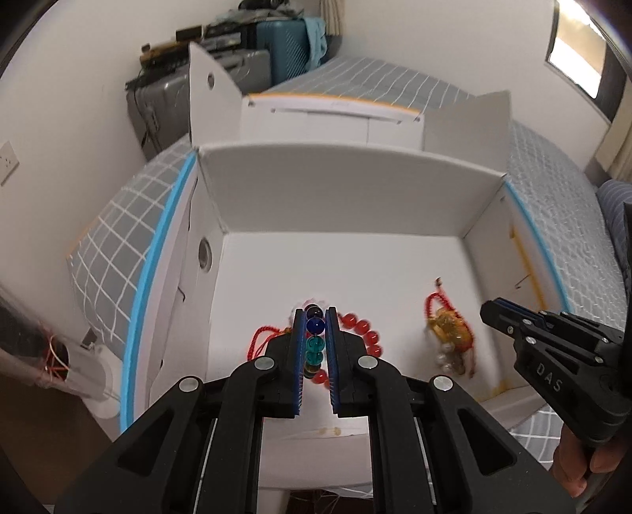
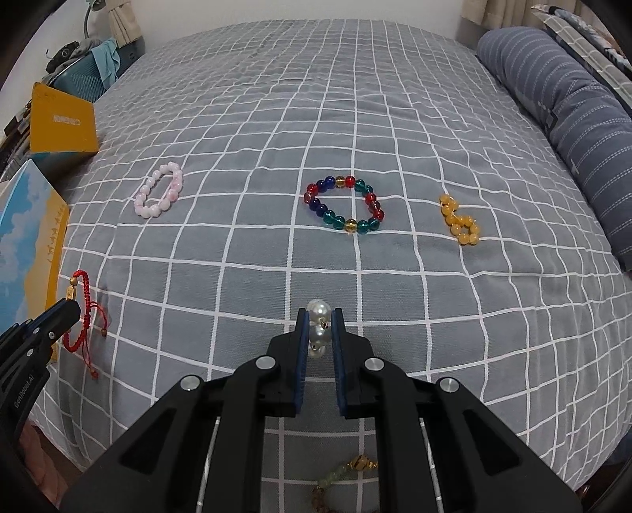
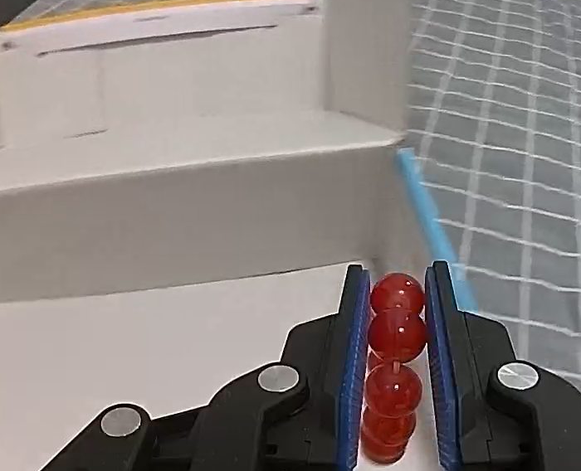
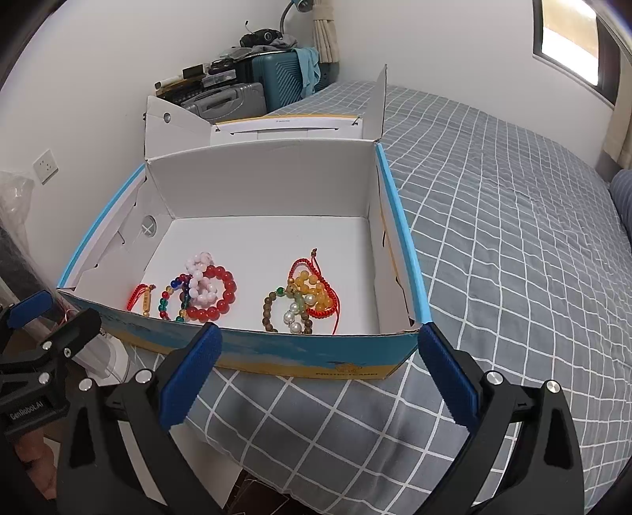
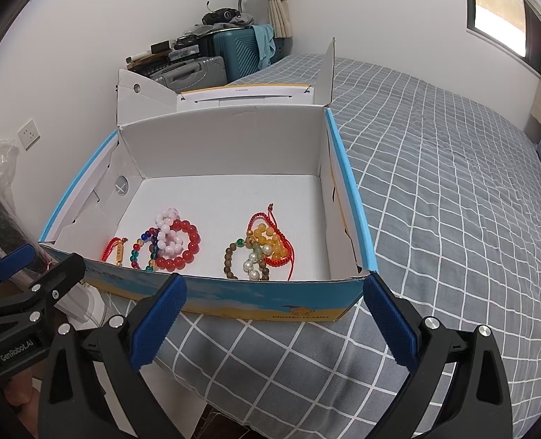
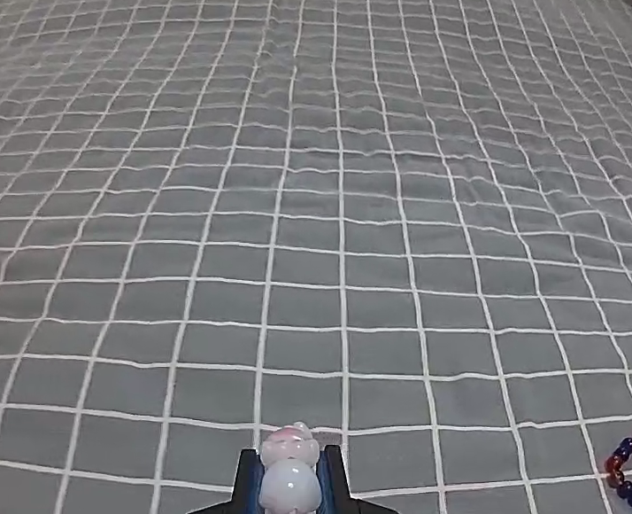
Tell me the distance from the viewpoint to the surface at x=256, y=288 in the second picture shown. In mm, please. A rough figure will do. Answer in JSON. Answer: {"estimate_mm": 165}
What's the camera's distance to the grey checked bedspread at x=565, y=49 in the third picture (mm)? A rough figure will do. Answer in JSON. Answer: {"estimate_mm": 560}
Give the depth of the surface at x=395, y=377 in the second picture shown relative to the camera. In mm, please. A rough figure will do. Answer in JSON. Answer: {"estimate_mm": 66}
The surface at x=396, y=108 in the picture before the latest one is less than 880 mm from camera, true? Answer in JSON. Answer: {"estimate": true}
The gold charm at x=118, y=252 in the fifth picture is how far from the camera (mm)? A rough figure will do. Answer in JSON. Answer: {"estimate_mm": 262}
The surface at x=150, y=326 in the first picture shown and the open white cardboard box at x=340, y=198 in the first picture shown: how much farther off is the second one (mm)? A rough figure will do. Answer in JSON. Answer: {"estimate_mm": 128}
